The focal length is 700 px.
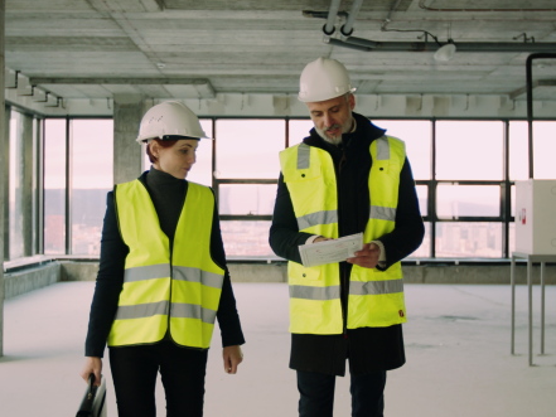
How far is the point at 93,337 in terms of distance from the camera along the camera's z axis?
83.8 inches

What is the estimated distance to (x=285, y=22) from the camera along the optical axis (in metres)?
7.53

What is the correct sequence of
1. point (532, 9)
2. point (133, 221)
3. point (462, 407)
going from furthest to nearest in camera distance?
1. point (532, 9)
2. point (462, 407)
3. point (133, 221)

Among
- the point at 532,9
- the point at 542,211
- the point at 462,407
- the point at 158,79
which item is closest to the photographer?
the point at 462,407

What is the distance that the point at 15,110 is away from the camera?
39.0 feet

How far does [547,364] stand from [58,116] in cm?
1008

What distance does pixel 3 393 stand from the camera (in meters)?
4.67

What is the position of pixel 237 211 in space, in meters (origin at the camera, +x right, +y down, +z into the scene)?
(-0.73, 0.05, 12.78)

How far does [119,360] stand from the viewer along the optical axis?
7.01 feet

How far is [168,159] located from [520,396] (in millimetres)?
3398

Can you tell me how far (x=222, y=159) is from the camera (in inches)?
508

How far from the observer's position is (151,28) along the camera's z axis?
783 cm

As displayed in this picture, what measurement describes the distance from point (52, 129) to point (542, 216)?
32.0 feet

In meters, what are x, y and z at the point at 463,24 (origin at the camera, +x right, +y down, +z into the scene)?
(2.00, -1.98, 7.61)

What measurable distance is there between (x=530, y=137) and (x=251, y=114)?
6.70 meters

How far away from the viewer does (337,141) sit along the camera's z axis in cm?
234

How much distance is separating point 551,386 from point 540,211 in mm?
1549

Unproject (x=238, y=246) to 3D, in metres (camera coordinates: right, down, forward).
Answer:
(-0.72, 0.69, 12.93)

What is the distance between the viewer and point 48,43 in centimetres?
855

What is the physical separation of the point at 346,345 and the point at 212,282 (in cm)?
48

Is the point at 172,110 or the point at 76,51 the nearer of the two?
the point at 172,110

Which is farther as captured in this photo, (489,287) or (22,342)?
(489,287)
